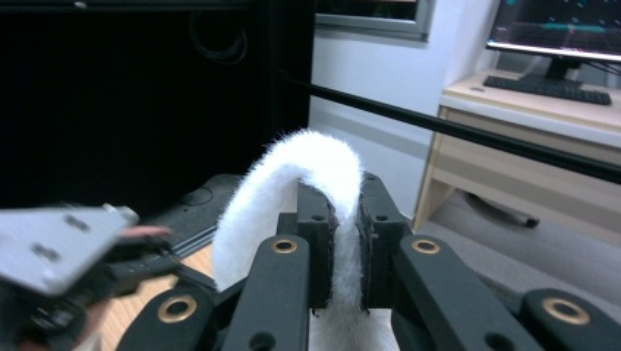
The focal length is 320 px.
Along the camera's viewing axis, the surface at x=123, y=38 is 122.3 cm out.
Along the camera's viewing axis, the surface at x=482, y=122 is 120.9 cm out.
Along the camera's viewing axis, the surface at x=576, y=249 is 153.8 cm out.
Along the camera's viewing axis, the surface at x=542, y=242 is 158.0 cm out.
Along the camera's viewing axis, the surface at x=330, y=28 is 149.0 cm out.
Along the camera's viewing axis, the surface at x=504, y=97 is 121.1 cm out.
